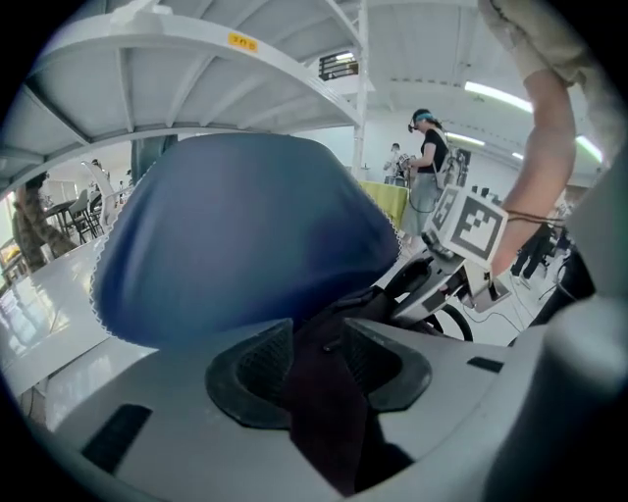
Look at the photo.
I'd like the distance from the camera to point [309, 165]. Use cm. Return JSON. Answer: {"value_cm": 21.4}
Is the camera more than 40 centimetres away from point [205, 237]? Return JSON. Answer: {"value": false}
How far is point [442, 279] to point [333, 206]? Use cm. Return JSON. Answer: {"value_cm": 18.4}
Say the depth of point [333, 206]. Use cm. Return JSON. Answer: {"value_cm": 23.3}
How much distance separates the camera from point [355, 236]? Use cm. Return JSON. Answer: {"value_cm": 25.2}
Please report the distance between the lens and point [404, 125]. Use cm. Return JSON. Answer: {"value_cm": 288.6}
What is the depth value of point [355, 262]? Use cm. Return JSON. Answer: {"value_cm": 25.8}
